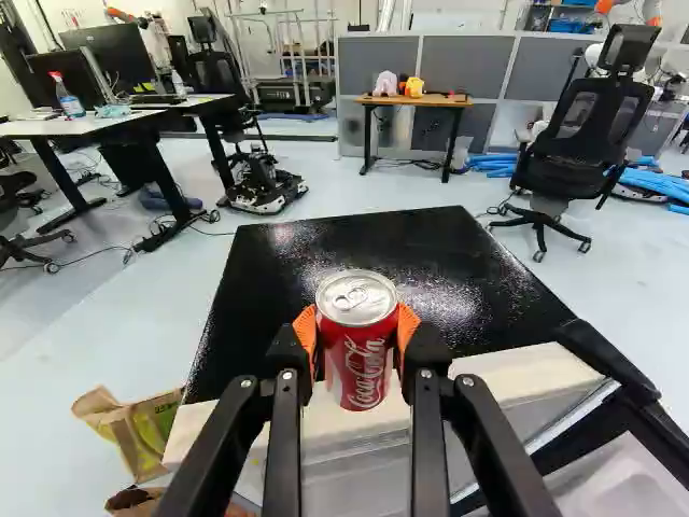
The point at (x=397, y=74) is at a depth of 255.6 cm.
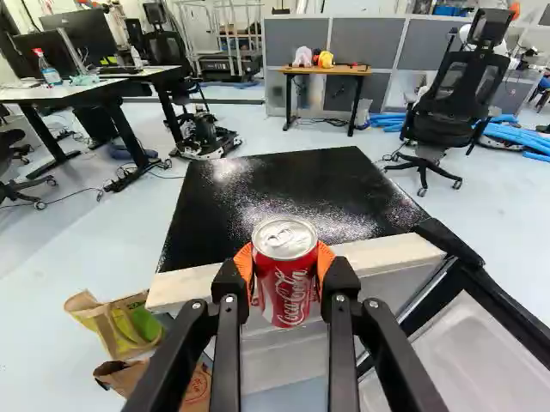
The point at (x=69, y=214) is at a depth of 159.3 cm.
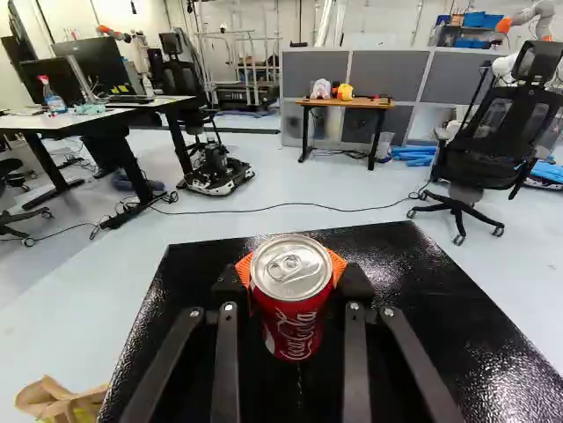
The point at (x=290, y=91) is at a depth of 269.3 cm.
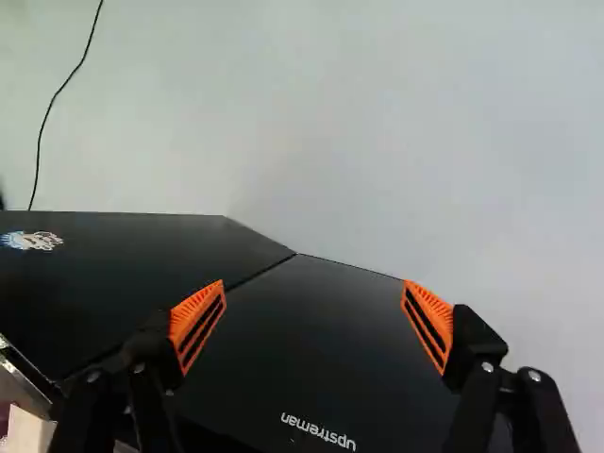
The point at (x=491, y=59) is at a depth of 76.1 cm.
